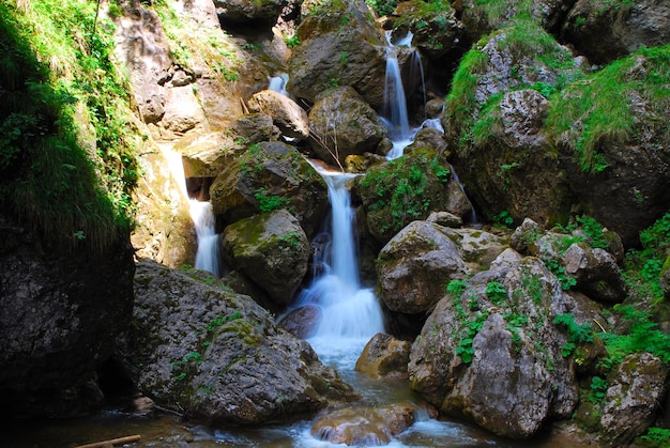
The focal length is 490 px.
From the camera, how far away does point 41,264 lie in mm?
4387

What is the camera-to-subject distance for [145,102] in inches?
439

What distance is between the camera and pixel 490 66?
10.5 metres

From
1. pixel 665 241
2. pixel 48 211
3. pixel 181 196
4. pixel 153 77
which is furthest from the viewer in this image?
pixel 153 77

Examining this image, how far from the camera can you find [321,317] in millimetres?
8867

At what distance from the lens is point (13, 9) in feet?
19.8

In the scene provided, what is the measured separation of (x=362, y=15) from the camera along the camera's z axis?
14625 mm

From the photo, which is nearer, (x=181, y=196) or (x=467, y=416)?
(x=467, y=416)

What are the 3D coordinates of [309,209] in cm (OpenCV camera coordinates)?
(-50, -30, 973)

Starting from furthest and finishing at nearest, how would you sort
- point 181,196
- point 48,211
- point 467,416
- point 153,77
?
point 153,77, point 181,196, point 467,416, point 48,211

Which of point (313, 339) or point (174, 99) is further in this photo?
point (174, 99)

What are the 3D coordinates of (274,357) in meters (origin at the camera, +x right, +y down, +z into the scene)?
(-0.68, 1.51, 5.51)

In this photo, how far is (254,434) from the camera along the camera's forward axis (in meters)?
4.94

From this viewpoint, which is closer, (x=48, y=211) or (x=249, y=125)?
(x=48, y=211)

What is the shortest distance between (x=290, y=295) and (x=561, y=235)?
4753 mm

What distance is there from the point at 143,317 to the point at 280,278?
10.2ft

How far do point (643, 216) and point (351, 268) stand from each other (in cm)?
518

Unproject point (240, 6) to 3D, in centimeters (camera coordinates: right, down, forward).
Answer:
(-291, -667, 1496)

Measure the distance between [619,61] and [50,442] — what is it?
1022 centimetres

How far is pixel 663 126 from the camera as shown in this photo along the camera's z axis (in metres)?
7.57

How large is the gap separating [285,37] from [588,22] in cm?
938

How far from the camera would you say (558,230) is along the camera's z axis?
819cm

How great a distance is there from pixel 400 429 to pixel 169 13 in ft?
40.8
